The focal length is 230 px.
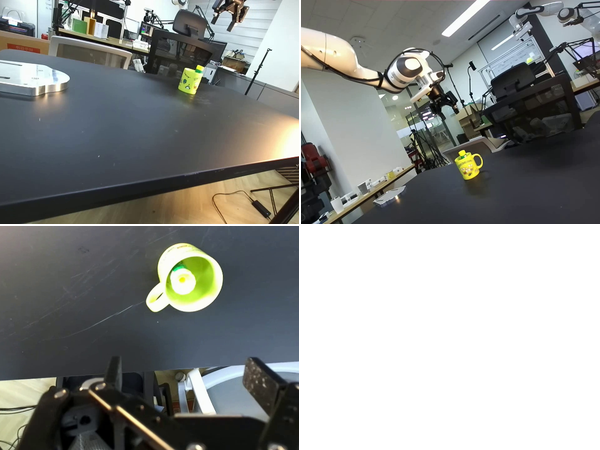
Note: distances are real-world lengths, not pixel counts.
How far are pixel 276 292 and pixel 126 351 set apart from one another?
325mm

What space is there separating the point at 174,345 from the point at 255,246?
24.0 centimetres

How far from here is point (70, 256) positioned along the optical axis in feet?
1.288

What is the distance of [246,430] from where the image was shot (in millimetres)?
90

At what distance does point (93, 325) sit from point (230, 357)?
12.51 inches

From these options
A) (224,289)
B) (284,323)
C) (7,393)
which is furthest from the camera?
(7,393)

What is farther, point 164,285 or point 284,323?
point 284,323

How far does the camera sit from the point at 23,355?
492 millimetres

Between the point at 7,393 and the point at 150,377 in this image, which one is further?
the point at 7,393

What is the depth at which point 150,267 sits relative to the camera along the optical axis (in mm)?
412

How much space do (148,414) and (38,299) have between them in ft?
1.358

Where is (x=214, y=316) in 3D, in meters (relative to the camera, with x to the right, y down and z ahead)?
(0.133, -0.044, 0.474)

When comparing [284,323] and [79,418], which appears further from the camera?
[284,323]

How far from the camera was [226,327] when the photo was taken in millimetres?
489

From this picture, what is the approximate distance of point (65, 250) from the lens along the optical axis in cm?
38.7

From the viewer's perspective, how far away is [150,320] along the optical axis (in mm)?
468

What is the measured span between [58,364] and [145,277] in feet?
0.916

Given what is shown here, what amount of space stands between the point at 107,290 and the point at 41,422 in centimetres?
36.5

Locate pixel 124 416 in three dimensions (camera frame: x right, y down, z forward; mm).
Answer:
(-10, 31, 88)

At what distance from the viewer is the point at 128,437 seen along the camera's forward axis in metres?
0.100

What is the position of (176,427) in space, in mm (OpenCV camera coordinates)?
(9, 31, 79)

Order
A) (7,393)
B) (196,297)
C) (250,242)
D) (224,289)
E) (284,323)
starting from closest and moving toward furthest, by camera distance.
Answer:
1. (196,297)
2. (250,242)
3. (224,289)
4. (284,323)
5. (7,393)

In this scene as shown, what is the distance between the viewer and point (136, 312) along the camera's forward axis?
45.6cm
